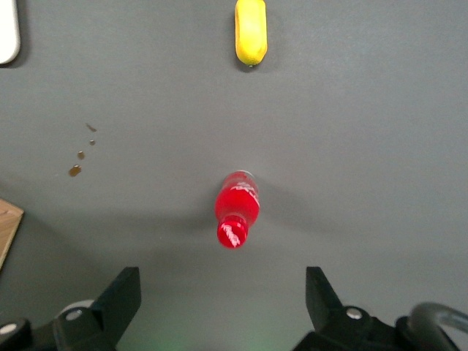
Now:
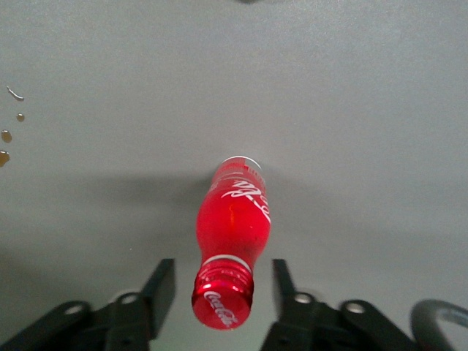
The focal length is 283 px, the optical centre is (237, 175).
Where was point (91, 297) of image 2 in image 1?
hidden
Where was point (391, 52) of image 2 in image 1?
[340, 103]
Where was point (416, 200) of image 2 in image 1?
[365, 203]
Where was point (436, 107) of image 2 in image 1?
[373, 139]
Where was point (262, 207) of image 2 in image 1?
[254, 196]
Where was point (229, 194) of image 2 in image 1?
[235, 187]
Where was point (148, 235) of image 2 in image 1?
[174, 227]
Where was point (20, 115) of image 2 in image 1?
[92, 141]
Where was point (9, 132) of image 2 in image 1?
[83, 152]
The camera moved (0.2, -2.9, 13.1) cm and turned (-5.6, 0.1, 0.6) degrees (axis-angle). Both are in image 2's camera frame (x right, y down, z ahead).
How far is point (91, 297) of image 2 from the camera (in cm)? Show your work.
Match in image 1: hidden, so can't triangulate
Depth by eye ≈ 34.7 cm
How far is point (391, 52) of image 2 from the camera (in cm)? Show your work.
Match in image 1: (340, 103)
Lens distortion: small
With the camera's turn undone = (340, 103) rotated by (5.6, -0.1, -0.6) degrees = (342, 72)
Shift in x = 342 − 391 = -49 px
Pixels from centre = 342 − 237 = 105 px
Depth = (focal length × move right − pixels from centre × move ahead) / shift = (283 × 0.2 − 105 × 13.1) / (-49) = (56.6 − 1375.5) / (-49) = -1318.9 / (-49) = 26.9 cm
